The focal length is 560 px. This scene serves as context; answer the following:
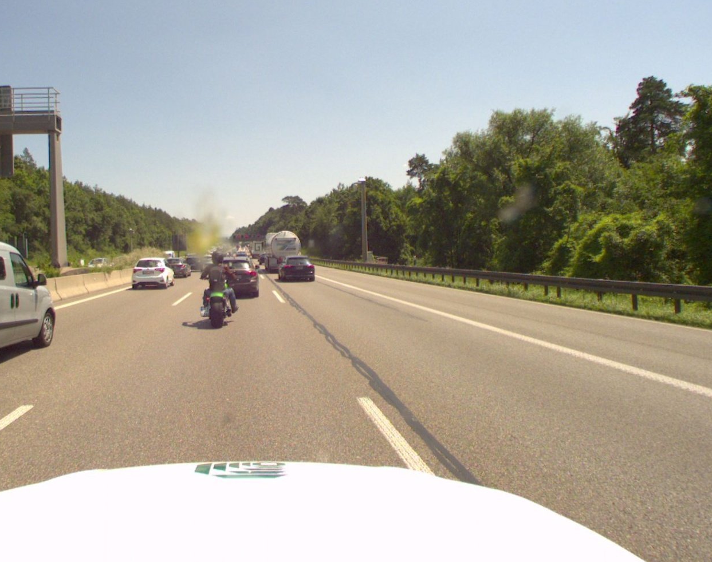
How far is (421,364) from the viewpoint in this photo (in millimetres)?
7952

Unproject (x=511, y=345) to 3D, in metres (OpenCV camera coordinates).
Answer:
(2.32, 1.00, 9.78)

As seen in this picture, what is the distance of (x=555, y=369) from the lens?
777 centimetres

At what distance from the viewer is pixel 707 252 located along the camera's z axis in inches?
1113

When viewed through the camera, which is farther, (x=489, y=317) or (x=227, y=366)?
(x=489, y=317)

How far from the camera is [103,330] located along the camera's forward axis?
10.8 meters

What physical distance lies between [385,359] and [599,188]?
176ft

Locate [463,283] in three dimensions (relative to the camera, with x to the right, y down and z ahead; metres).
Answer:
(4.18, 0.07, 25.18)

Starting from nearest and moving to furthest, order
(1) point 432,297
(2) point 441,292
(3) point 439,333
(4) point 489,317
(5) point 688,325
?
1. (3) point 439,333
2. (5) point 688,325
3. (4) point 489,317
4. (1) point 432,297
5. (2) point 441,292

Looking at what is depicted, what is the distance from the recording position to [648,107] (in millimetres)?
61422

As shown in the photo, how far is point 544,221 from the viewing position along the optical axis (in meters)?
40.3

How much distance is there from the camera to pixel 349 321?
504 inches

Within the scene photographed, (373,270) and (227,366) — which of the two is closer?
(227,366)

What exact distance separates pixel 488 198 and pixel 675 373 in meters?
42.6

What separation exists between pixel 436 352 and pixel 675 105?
2371 inches

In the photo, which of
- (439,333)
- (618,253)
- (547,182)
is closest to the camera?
(439,333)

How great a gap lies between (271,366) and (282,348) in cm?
153

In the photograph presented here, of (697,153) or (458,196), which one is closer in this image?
(697,153)

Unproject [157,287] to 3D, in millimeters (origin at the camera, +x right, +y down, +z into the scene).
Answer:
(-10327, 339, 27115)

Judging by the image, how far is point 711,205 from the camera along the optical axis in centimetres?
2848

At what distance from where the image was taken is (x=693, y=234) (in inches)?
1134

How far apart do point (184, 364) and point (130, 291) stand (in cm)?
1837

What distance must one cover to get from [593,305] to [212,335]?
10.7m
